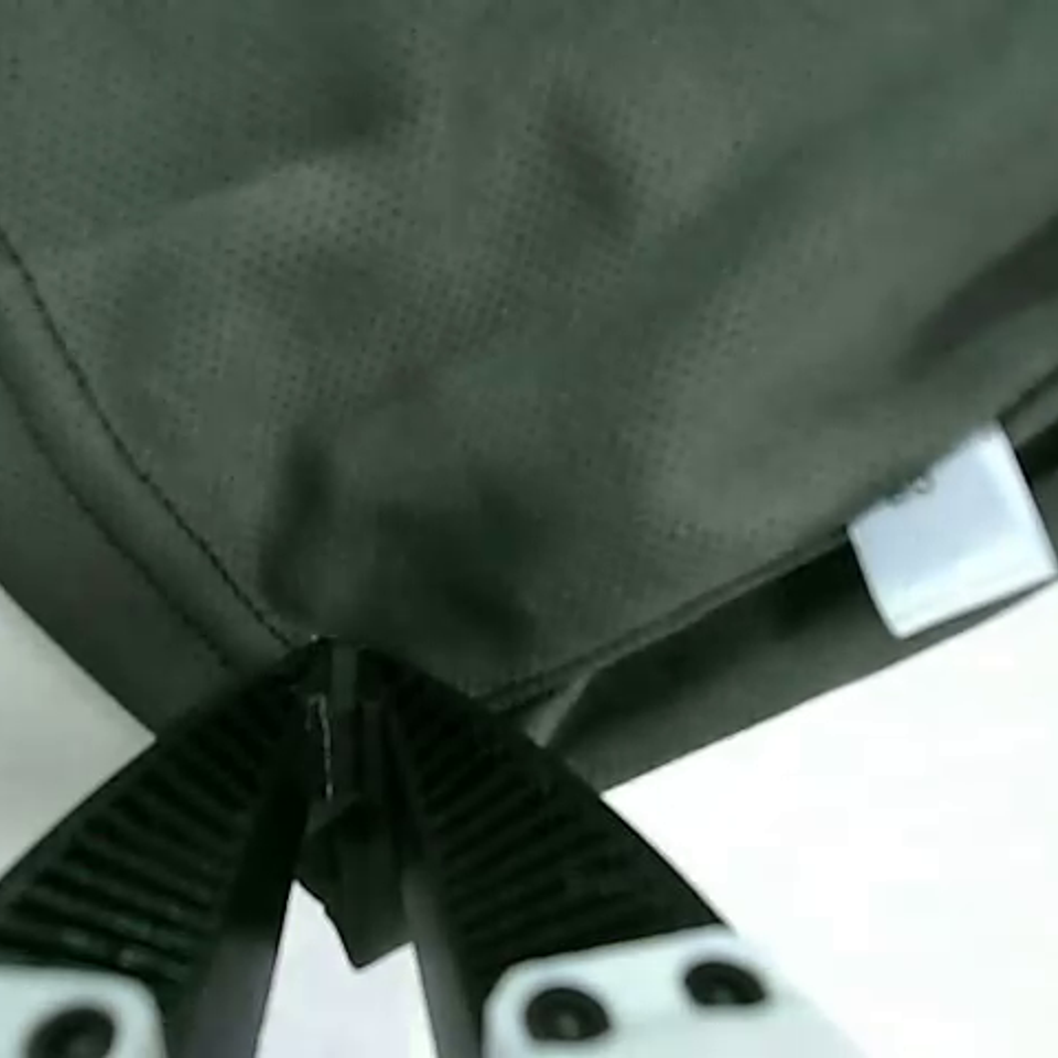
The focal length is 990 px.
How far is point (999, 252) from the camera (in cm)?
10.5
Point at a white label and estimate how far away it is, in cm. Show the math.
Pixel: (951, 532)
Edge pixels: (923, 474), (977, 610)
Size in pixels = sqrt((977 - 923)^2 + (610 - 474)^2) = 146 px
True size ≈ 1.7 cm
Distance = focal length * true size / size in pixels = 990 * 1.7 / 146 = 11.5 cm
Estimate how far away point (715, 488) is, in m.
0.108
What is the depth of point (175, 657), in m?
0.121
